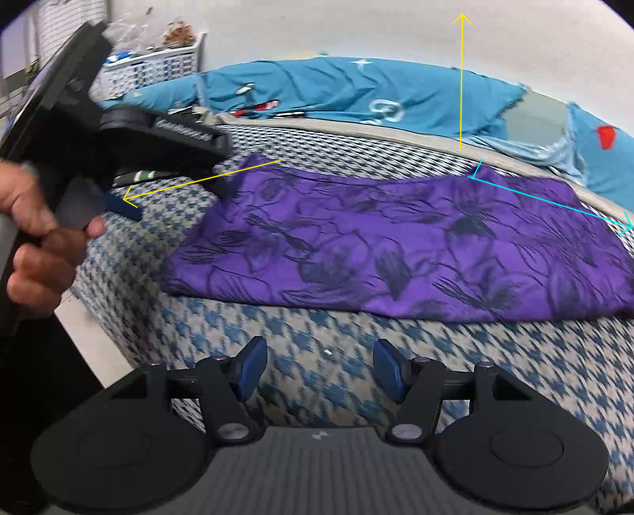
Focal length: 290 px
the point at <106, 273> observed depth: 292 mm.
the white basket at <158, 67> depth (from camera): 651 mm.
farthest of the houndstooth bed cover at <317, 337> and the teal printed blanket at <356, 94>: The teal printed blanket.
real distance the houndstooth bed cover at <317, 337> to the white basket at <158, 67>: 966 mm.
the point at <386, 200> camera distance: 331 mm.
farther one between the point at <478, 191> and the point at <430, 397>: The point at <478, 191>.
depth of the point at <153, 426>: 51 mm.
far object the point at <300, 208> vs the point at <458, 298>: The point at <300, 208>.
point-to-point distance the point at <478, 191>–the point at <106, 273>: 450 mm.
